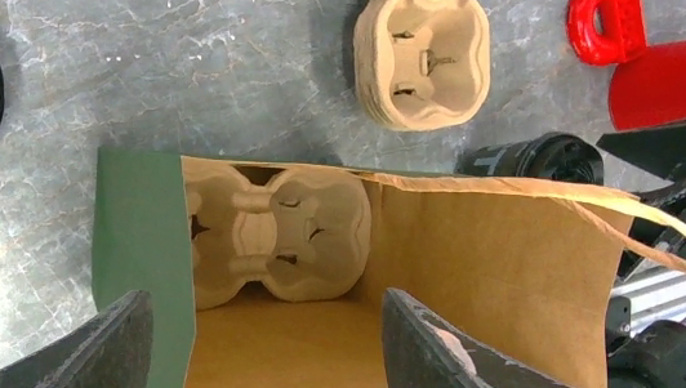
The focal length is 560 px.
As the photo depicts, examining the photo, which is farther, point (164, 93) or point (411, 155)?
point (411, 155)

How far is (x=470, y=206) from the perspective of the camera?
1.155ft

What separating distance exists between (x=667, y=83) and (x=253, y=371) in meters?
0.527

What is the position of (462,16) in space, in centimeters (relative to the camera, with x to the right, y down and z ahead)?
(9.2, -14.0, 46.6)

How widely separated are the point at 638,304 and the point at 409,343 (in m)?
0.705

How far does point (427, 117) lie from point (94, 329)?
370mm

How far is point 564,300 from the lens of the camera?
11.28 inches

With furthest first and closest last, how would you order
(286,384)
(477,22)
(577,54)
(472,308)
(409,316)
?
(577,54)
(477,22)
(472,308)
(286,384)
(409,316)

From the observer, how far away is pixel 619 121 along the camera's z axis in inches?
25.81

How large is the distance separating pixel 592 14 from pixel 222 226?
44.8 centimetres

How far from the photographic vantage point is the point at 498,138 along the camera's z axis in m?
0.583

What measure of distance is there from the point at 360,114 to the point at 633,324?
0.465 meters

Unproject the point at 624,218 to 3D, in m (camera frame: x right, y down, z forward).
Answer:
(0.125, 0.012, 0.267)

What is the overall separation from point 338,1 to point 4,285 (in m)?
0.347

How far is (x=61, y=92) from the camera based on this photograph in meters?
0.380

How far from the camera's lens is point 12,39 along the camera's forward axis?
36.2 cm

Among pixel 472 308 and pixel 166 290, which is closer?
pixel 166 290

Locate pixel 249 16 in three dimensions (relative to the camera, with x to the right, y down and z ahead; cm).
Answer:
(-7.5, -14.0, 44.4)

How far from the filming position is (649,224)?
0.392m

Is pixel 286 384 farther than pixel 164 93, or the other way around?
pixel 164 93

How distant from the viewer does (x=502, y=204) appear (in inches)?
12.92

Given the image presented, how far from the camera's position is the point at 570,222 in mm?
284

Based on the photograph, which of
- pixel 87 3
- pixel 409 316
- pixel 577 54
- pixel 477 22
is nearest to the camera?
pixel 409 316
